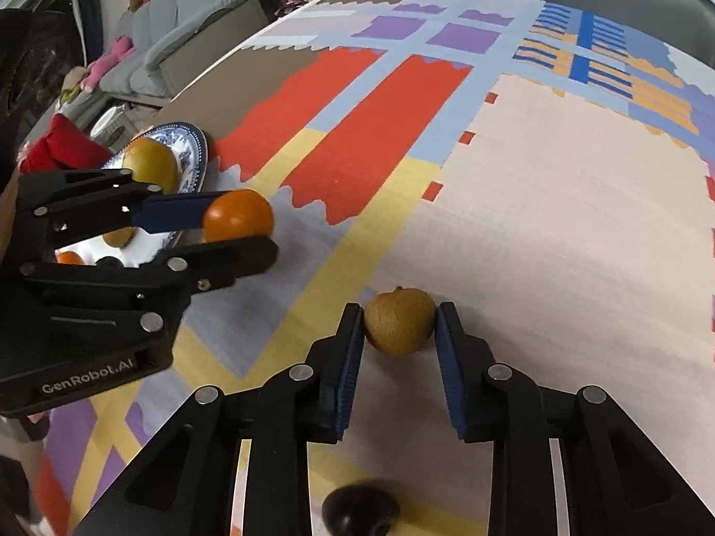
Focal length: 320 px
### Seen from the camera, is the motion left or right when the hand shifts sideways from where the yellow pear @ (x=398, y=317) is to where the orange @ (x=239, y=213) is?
left

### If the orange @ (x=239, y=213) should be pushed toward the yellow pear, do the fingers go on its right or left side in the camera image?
left

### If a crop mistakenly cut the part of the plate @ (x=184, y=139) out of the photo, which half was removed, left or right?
left

